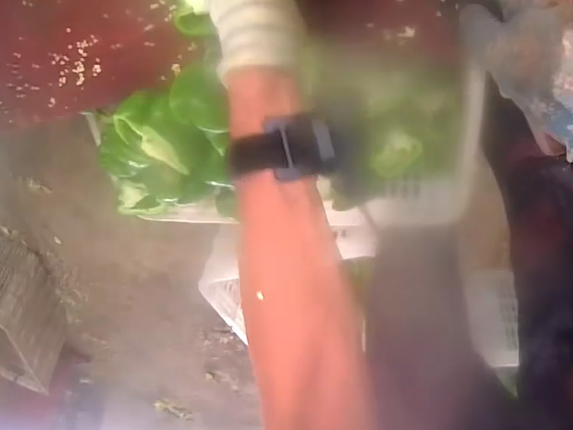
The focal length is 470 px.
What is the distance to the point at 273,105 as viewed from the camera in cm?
25.0

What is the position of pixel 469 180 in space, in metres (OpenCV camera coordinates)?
(0.218, -0.040, 0.528)

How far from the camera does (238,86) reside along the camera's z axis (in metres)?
0.247

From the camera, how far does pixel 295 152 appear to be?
0.840 ft

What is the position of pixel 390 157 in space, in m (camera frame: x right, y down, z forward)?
(0.128, -0.071, 0.570)

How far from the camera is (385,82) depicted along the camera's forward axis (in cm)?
44.6

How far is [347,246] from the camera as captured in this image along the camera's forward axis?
724 millimetres

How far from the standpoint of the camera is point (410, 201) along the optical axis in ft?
2.003

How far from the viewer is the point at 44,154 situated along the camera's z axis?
1.015 metres

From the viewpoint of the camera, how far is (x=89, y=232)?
1.168 meters

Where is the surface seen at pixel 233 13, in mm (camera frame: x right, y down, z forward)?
(-34, -108, 242)

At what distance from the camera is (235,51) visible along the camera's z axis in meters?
0.244
